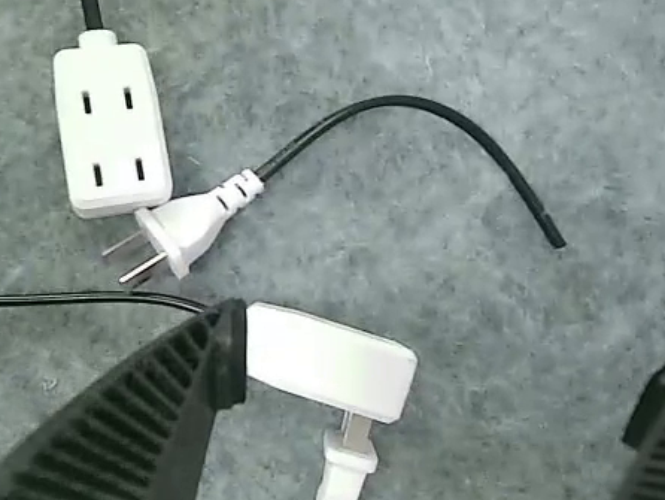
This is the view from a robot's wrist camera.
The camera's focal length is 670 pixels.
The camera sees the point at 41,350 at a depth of 20 cm.
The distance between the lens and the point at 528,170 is 23 cm.
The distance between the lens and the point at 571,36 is 24 cm.
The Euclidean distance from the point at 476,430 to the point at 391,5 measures 14 cm.
